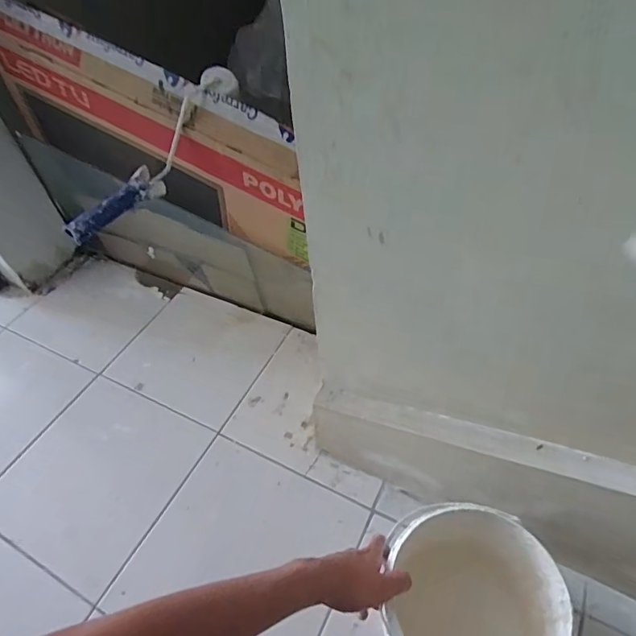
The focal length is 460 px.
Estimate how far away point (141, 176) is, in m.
0.670
